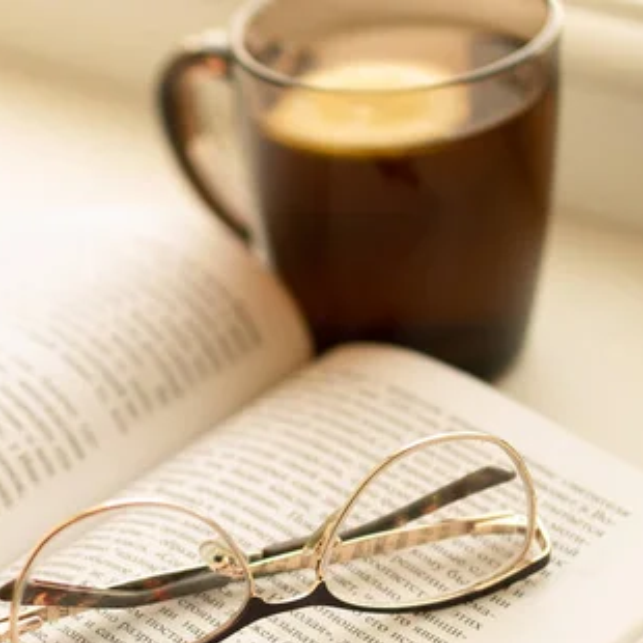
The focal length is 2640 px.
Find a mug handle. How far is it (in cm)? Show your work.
Position in the image: (189, 121)
Endpoints: (187, 40), (243, 241)
Size in the image = √((243 − 187)² + (241 − 40)²) = 209 px
True size ≈ 5.9 cm
Depth = focal length × true size ÷ size in the image = 2640 × 5.9 ÷ 209 = 74.5 cm
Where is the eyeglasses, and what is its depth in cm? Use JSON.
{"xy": [229, 585], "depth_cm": 61.0}
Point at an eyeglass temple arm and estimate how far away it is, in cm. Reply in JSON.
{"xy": [274, 554], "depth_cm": 60.9}
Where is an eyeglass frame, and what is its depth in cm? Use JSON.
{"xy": [254, 565], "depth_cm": 60.7}
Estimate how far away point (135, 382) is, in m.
0.70
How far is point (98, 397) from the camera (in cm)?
69.0
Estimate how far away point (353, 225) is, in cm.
69.1
